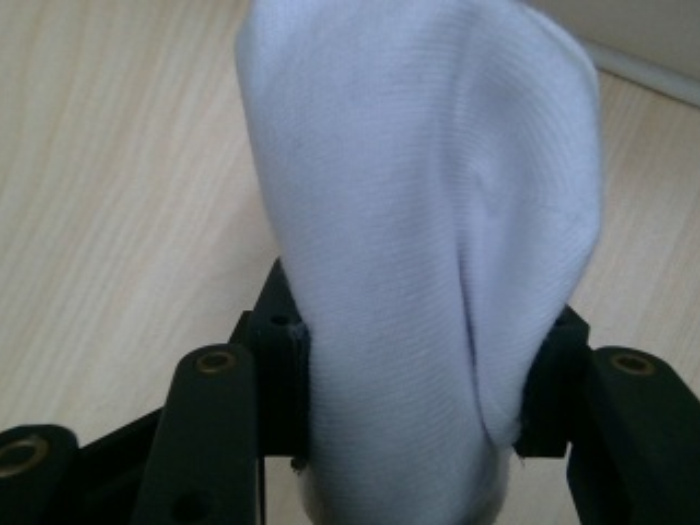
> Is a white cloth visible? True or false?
True
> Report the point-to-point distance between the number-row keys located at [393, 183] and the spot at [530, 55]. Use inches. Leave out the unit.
Not in the image
